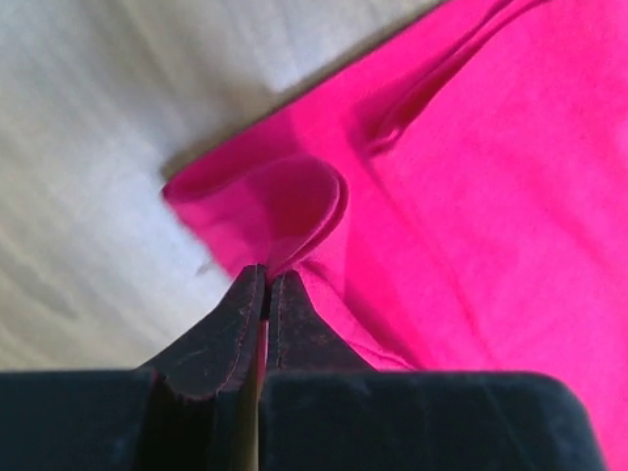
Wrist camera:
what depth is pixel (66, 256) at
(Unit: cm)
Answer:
19.5 centimetres
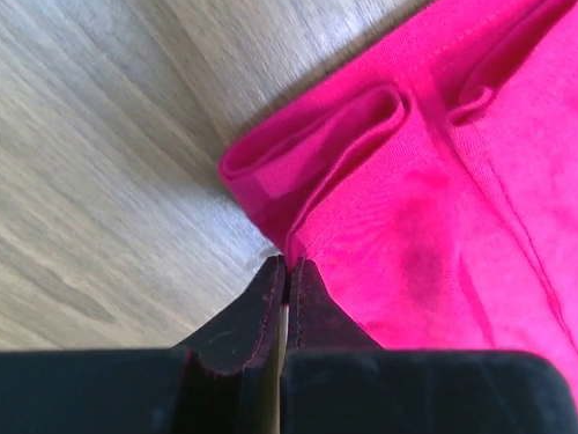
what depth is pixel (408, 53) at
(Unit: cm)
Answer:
12.9 centimetres
